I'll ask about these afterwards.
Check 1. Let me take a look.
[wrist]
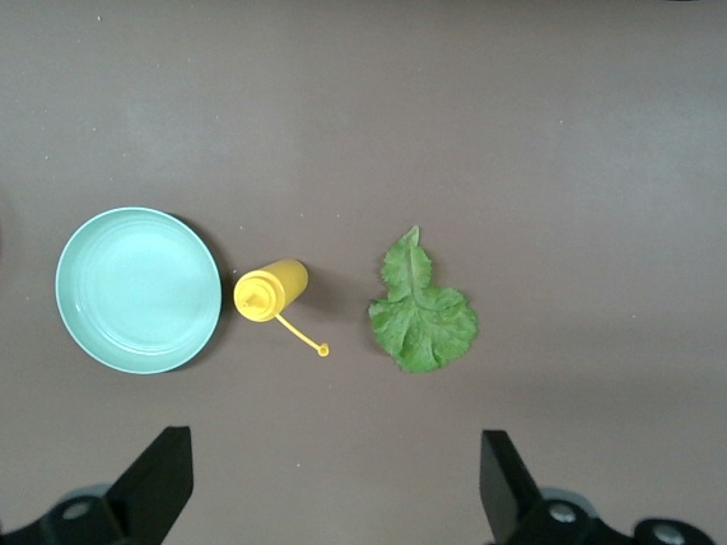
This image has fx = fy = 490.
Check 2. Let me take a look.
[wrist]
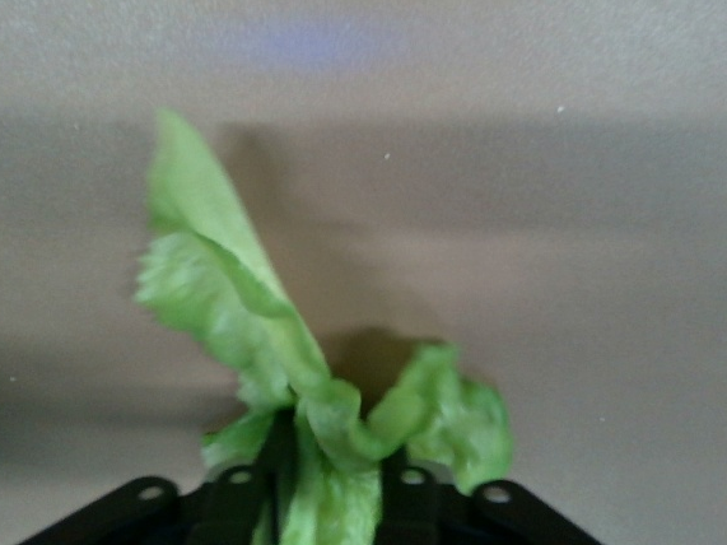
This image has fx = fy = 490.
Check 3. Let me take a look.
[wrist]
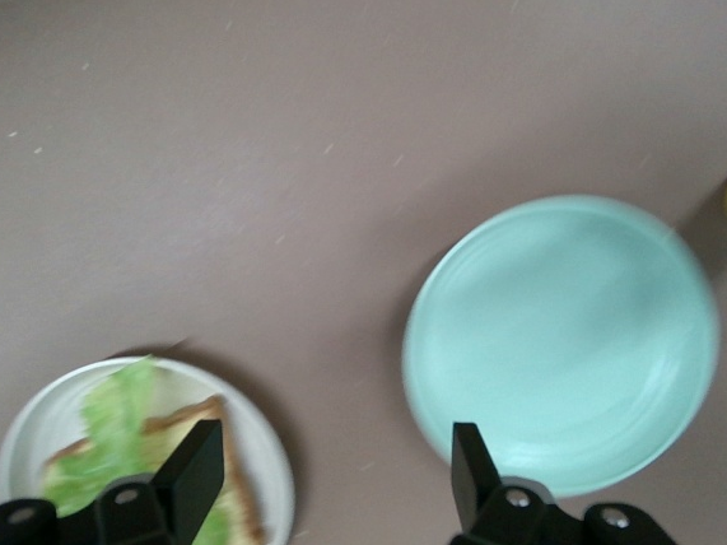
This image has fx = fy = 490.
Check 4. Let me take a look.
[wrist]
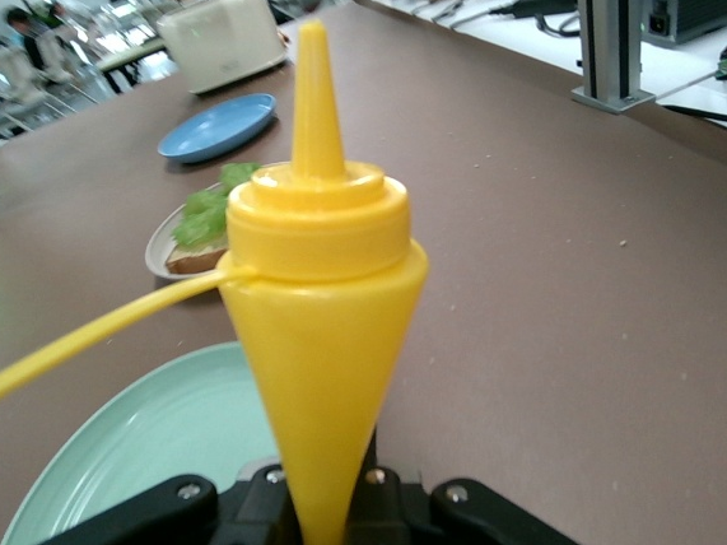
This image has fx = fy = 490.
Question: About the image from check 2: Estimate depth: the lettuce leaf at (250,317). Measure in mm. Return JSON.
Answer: {"result_mm": 131}

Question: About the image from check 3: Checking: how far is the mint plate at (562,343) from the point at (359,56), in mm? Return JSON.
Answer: {"result_mm": 234}

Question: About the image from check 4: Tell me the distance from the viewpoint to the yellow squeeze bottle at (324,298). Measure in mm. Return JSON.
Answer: {"result_mm": 88}

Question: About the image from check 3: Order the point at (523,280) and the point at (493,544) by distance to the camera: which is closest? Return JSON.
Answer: {"result": "point at (493,544)"}

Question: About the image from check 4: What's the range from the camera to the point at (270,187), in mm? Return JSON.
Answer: {"result_mm": 92}

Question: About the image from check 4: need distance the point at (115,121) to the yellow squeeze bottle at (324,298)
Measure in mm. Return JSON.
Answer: {"result_mm": 1263}

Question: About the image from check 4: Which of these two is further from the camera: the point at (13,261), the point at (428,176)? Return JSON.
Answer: {"result": "point at (13,261)"}

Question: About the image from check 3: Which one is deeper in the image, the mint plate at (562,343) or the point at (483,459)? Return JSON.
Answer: {"result": "mint plate at (562,343)"}

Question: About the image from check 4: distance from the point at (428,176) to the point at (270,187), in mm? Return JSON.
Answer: {"result_mm": 410}

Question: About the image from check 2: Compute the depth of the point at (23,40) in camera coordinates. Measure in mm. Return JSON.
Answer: {"result_mm": 119}

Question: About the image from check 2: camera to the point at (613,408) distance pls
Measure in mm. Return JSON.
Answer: {"result_mm": 168}

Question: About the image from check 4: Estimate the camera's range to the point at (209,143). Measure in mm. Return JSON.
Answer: {"result_mm": 752}

